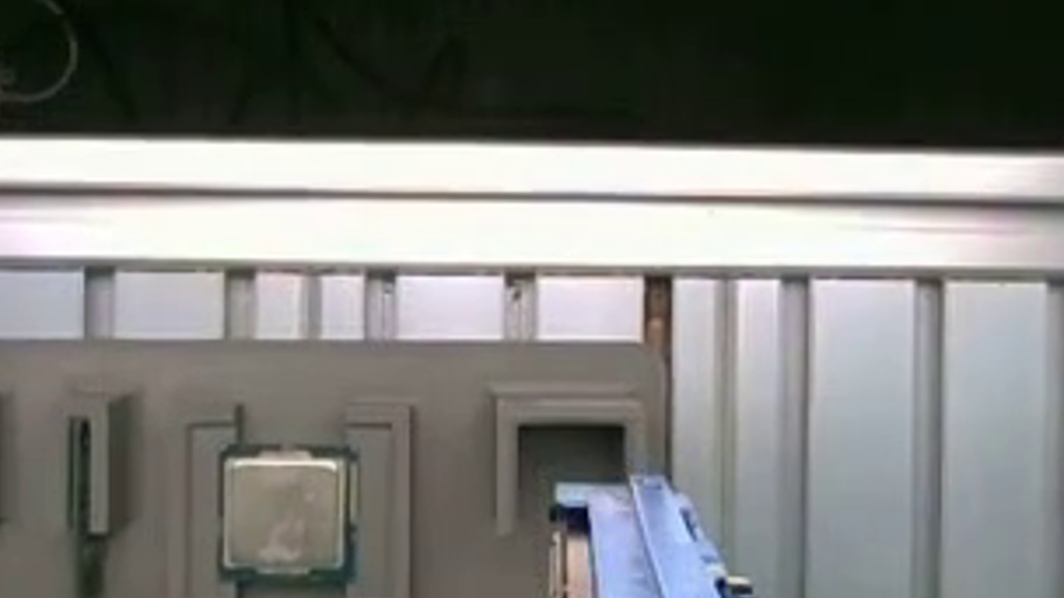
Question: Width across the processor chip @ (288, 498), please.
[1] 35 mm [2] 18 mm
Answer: [1]

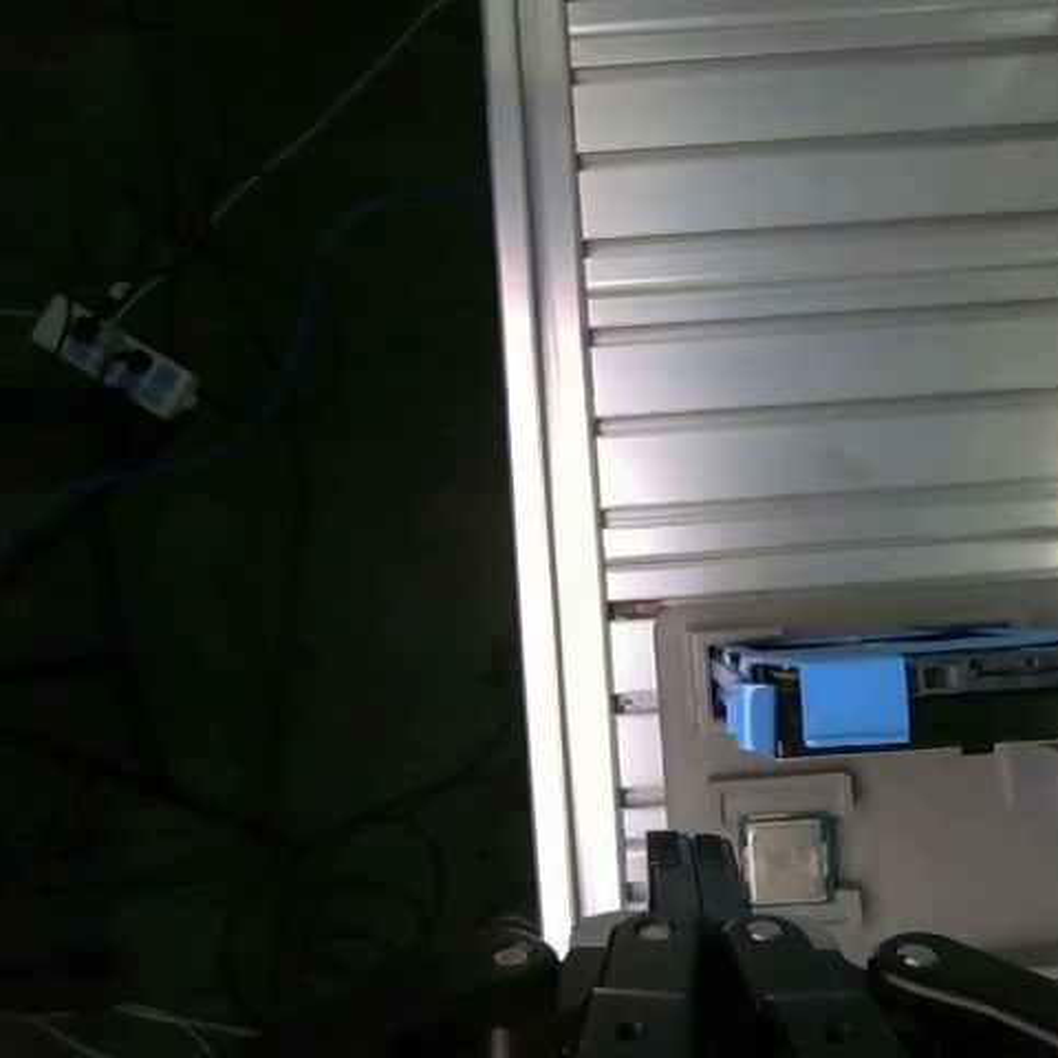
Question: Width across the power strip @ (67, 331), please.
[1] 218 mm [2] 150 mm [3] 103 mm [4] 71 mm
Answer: [4]

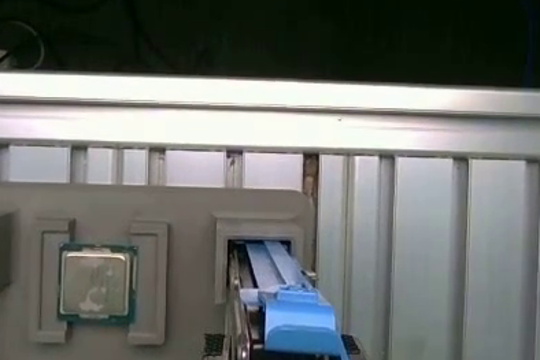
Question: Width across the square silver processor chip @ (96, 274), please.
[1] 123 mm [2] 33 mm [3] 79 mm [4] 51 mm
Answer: [2]

